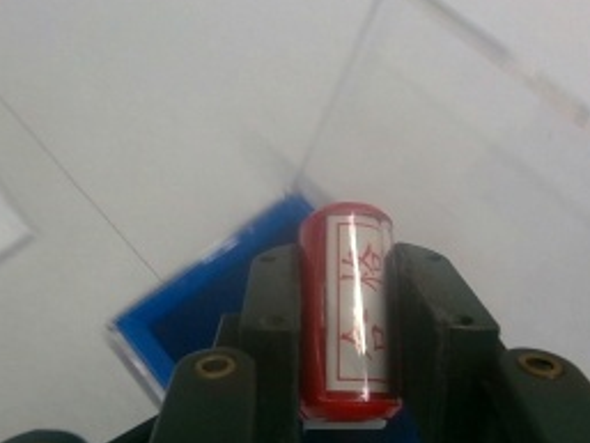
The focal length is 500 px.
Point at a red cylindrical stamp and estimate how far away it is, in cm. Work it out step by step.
Position in the image: (347, 391)
Edge pixels: (347, 203), (350, 421)
Size in pixels = √((350 - 347)² + (421 - 203)²) = 218 px
Physical size ≈ 4.1 cm
Distance = focal length × physical size / size in pixels = 500 × 4.1 / 218 = 9.4 cm
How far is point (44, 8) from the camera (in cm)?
25.8
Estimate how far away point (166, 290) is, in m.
0.173
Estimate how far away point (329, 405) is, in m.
0.086
